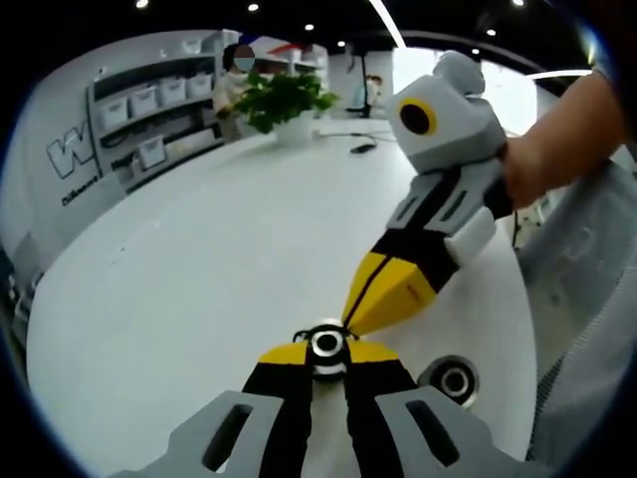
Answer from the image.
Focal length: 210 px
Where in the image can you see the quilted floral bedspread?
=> quilted floral bedspread not found
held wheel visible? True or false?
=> true
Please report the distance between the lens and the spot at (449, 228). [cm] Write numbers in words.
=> nine centimetres
